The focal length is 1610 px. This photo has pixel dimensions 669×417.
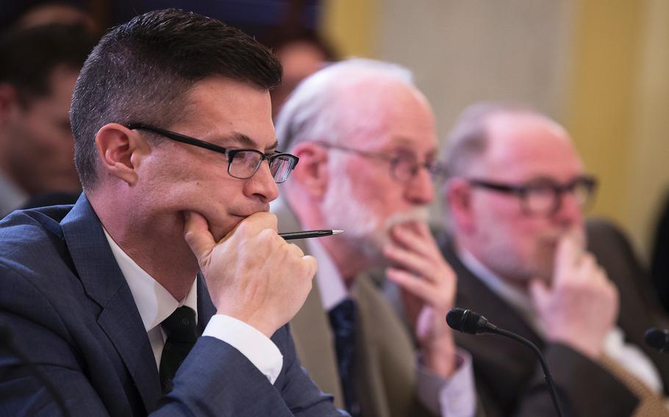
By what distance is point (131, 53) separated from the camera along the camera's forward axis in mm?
2533

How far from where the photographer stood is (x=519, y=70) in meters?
9.54

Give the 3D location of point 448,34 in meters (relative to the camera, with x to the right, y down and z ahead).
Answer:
(0.66, -1.02, 9.42)

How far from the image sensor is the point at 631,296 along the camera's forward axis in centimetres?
662

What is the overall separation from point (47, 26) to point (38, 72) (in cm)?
18

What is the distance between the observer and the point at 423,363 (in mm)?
4777

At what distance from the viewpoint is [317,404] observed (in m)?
2.94

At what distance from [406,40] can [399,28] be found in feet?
0.25

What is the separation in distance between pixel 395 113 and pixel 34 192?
65.8 inches

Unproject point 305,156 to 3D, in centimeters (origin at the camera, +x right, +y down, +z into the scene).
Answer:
(-8, -15, 458)

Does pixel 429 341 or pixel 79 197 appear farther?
pixel 429 341

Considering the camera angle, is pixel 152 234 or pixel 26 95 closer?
pixel 152 234

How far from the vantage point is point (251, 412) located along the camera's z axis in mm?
2373

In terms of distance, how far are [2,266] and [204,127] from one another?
1.41 feet

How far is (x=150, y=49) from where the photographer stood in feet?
8.31

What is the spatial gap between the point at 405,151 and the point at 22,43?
5.34 ft

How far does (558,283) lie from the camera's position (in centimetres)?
536

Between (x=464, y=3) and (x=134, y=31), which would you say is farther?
(x=464, y=3)

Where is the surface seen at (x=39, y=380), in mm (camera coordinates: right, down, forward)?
(-392, 229, 2143)

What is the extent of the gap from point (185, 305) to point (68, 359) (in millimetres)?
438

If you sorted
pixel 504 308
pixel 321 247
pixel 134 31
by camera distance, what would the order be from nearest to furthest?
pixel 134 31 < pixel 321 247 < pixel 504 308

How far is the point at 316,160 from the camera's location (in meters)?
4.58

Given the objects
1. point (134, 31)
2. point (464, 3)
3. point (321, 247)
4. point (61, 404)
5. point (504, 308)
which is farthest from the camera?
point (464, 3)
